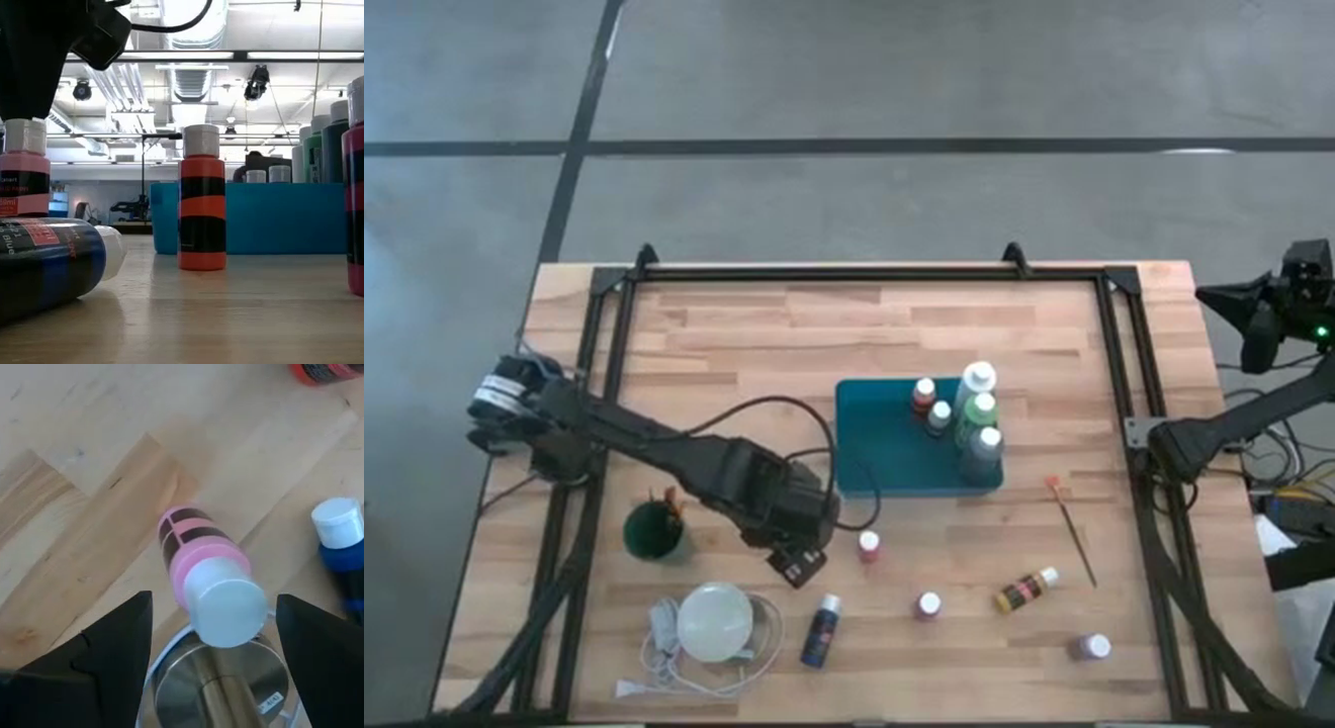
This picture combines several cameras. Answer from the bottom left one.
Centering the claw on the pink paint bottle at pixel (203, 561) means moving it 4 millimeters to the left and 10 millimeters up.
Depth-wise, along the approach, the pink paint bottle at pixel (203, 561) lies in front of the fingers by 16 millimeters.
To be in line with the white cap at pixel (225, 607), the fingertips should slide 3 millimeters to the right.
